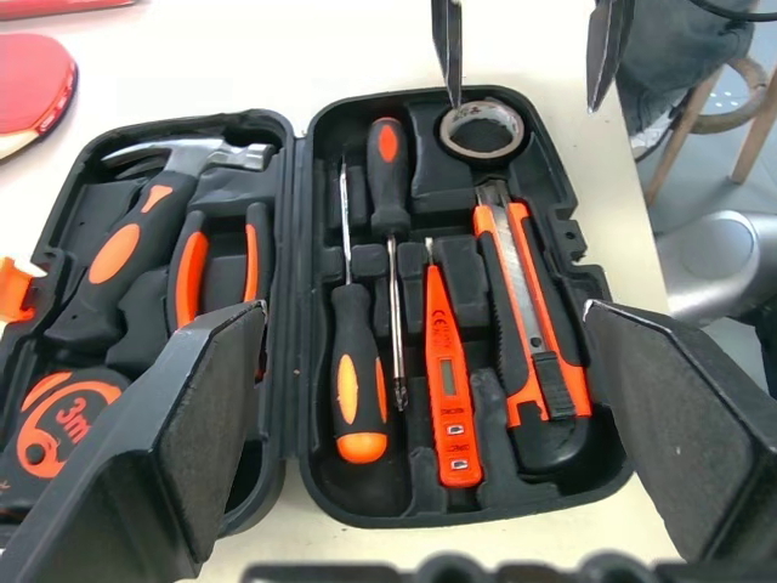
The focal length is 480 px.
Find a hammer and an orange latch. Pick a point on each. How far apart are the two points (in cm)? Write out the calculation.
Hammer: at (135, 237), depth ≈ 24.2 cm
Orange latch: at (13, 292), depth ≈ 22.9 cm
Gap across the image ≈ 6.0 cm
Depth gap = 24.2 − 22.9 = 1.3 cm
Distance = √(gap across the image² + depth gap²) = √(6.0² + 1.3²) = 6.1 cm
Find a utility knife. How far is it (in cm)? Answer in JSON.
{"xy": [534, 354], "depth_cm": 21.0}
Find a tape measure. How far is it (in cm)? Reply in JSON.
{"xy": [47, 420], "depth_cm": 19.5}
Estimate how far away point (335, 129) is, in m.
0.278
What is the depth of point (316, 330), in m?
0.217
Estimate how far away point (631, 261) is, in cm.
25.1
